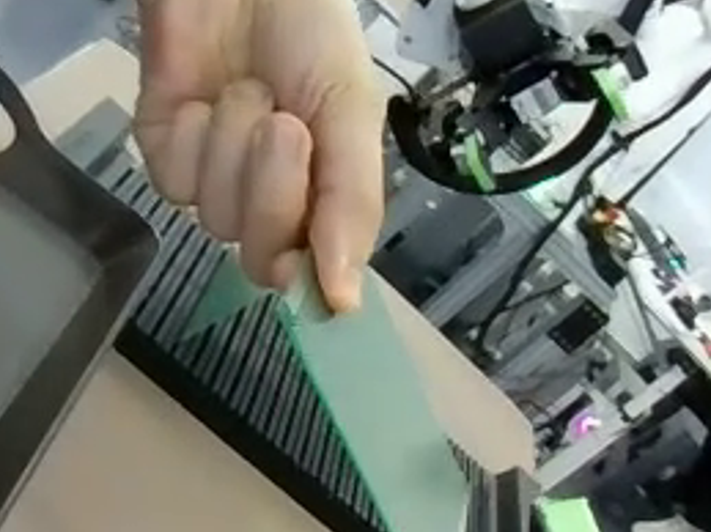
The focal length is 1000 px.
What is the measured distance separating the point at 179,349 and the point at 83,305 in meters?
0.140

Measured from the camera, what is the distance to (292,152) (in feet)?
1.049

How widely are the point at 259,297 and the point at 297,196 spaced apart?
1.386ft

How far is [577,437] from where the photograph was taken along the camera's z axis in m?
2.907

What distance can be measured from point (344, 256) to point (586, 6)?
20.95 inches

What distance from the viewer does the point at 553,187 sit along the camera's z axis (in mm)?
2504

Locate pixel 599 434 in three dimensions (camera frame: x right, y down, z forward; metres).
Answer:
(0.731, 0.489, 2.865)

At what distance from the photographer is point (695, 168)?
101.87 inches

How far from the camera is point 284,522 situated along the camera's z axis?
61.5 centimetres

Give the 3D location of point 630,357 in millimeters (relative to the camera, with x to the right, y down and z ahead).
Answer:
(799, 260, 2808)

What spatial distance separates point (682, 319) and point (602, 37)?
6.733ft

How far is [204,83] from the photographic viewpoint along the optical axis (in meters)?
0.334

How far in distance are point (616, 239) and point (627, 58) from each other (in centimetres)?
212.7

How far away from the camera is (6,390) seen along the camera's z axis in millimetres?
412

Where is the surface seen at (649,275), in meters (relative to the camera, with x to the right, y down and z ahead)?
(0.797, 0.025, 2.622)

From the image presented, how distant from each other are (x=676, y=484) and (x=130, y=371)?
10.472ft

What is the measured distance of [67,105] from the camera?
739mm

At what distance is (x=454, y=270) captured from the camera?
2.731 metres
